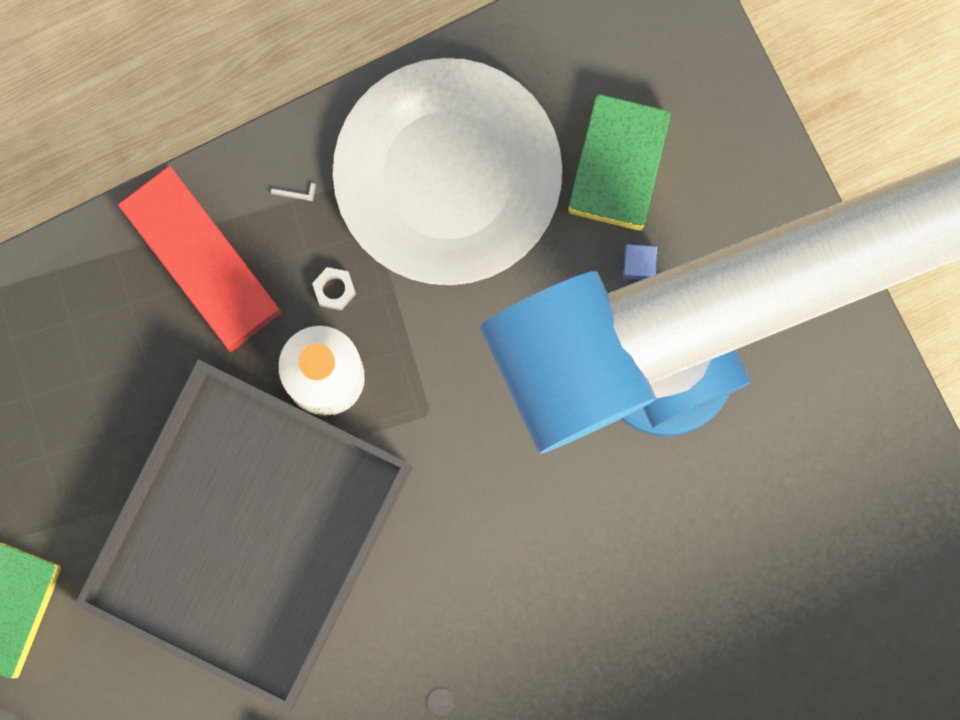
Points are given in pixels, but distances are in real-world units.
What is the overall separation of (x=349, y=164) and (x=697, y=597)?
1.562ft

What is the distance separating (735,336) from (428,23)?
1488 mm

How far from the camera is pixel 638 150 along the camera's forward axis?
2.717 metres

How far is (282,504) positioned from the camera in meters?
2.720

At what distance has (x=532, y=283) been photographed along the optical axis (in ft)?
8.994

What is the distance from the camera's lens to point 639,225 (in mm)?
2715

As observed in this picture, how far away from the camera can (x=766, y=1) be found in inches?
141.72

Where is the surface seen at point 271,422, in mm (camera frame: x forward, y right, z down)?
(2727, -179, 54)

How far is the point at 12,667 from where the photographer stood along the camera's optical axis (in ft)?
8.764

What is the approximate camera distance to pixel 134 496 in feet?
8.751

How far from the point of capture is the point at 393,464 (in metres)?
2.678

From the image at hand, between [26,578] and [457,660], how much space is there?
0.371 metres

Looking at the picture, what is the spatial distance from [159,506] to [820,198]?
628 mm

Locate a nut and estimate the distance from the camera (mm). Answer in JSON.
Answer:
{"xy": [334, 275], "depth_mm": 2724}

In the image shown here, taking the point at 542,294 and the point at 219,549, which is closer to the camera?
the point at 542,294

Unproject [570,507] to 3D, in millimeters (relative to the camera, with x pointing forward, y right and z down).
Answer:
(2724, 78, 126)

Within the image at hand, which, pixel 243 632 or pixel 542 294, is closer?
pixel 542 294

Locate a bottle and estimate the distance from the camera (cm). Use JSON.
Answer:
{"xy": [321, 370], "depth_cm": 259.0}

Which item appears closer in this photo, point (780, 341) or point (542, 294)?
point (542, 294)
